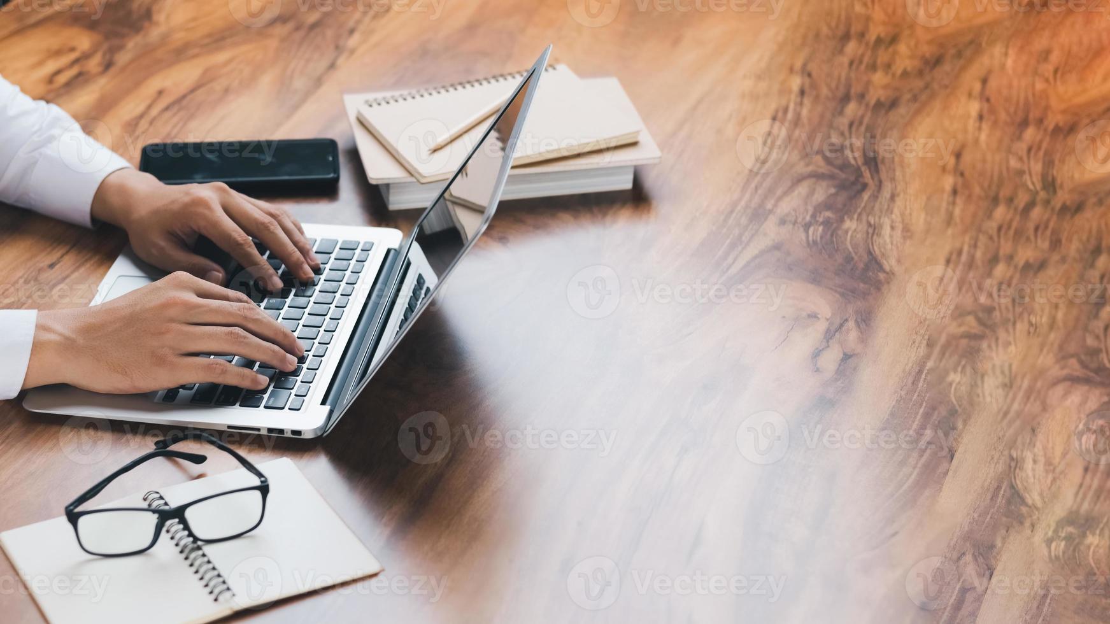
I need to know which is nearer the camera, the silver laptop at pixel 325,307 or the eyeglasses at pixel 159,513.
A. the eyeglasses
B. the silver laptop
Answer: A. the eyeglasses
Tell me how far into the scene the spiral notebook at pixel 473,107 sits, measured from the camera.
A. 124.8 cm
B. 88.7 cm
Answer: A. 124.8 cm
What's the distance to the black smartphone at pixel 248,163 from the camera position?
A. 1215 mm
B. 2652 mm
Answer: A. 1215 mm
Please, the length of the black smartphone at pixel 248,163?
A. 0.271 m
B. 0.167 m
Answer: B. 0.167 m
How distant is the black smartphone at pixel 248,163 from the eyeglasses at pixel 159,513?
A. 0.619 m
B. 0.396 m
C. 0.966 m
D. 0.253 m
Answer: B. 0.396 m
